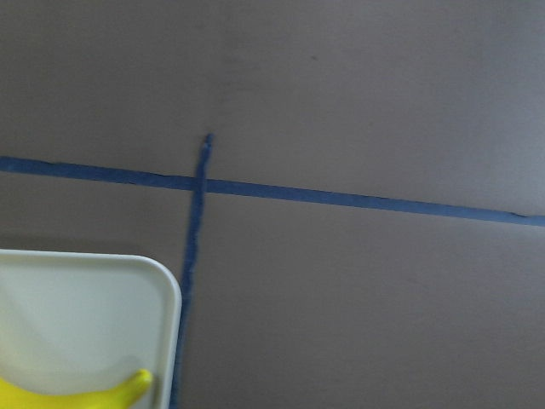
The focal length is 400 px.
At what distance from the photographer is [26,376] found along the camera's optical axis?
26.3cm

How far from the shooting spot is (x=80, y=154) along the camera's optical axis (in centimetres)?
27.3

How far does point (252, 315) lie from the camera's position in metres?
0.304

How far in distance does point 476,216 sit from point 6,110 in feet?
1.246

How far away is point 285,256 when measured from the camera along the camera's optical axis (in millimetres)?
311

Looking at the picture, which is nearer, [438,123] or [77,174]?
[77,174]

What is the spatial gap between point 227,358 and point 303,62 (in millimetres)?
237

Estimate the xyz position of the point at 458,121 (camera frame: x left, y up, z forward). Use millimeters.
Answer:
(-165, 76, 352)

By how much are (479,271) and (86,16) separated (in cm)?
37.9

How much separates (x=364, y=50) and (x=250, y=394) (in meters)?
0.289

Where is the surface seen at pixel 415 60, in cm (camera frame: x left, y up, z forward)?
(-12.2, 12.6, 34.1)

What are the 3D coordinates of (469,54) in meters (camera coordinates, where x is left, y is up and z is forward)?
(-0.177, 0.136, 0.355)

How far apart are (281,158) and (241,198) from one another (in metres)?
0.045

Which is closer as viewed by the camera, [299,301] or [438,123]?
[299,301]

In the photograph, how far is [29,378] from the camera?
26.3cm

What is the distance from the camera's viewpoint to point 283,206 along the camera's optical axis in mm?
311

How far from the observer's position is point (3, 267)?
25.9 cm

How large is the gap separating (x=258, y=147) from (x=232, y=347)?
0.153 m

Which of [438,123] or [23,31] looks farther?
[438,123]

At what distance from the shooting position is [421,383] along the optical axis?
0.343m

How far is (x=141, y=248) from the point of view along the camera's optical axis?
283mm
